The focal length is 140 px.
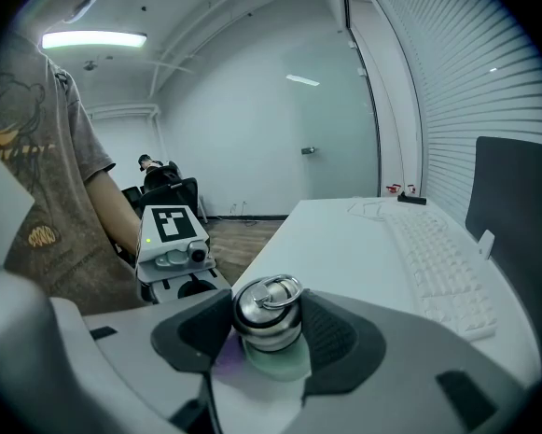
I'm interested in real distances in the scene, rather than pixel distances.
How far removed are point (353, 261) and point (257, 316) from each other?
25.7cm

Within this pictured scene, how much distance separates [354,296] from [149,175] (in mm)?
1194

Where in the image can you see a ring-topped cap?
(268, 300)

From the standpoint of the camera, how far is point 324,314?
73 millimetres

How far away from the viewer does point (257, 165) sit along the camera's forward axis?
2088 mm

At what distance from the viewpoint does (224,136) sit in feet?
6.807

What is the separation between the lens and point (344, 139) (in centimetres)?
140.3

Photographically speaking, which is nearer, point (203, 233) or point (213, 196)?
point (203, 233)

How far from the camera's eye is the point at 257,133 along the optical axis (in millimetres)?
1863

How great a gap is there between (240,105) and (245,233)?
198.5 centimetres

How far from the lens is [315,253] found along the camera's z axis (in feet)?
1.070

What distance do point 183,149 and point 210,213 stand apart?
1.472m

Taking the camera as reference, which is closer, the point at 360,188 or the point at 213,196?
the point at 360,188

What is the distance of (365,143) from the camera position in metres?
1.297

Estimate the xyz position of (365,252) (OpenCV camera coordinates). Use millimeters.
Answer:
(215, 79, 284)

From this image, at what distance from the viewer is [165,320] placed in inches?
1.94

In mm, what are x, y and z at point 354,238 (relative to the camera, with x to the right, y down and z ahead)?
(222, 55, 341)

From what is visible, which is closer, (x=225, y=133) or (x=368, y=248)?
(x=368, y=248)
